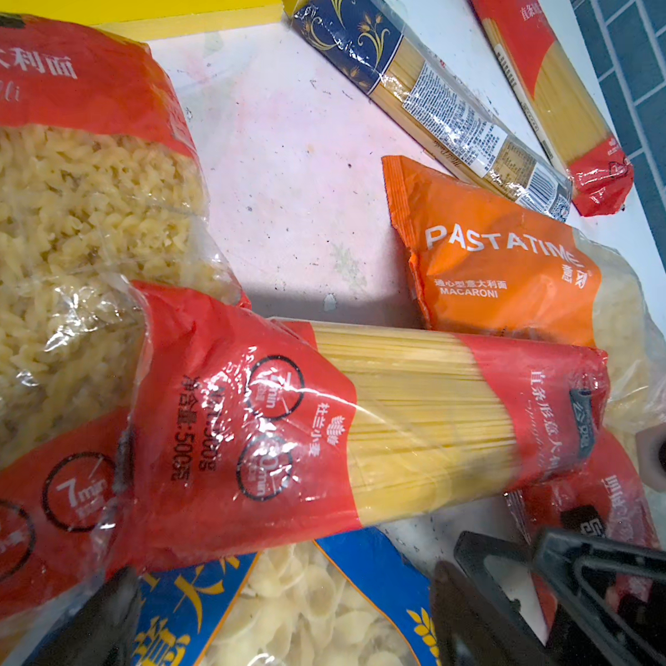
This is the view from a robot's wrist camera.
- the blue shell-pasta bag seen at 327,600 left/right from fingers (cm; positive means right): +2.1
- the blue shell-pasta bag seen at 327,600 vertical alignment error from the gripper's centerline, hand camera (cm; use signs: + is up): -6.6
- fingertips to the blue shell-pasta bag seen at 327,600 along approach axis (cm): 3.8
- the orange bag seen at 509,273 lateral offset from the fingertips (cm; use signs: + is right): +15.0
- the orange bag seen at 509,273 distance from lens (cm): 24.0
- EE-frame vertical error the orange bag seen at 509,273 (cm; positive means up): +2.8
